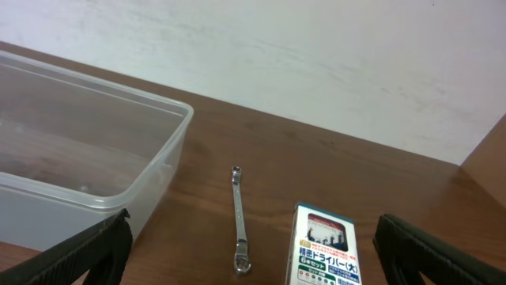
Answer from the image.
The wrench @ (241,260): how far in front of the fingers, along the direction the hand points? Estimated 123 millimetres.
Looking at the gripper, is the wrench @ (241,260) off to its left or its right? My answer: left.
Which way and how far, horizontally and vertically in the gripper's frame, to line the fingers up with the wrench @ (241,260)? It's 11 millimetres left and 158 millimetres down.
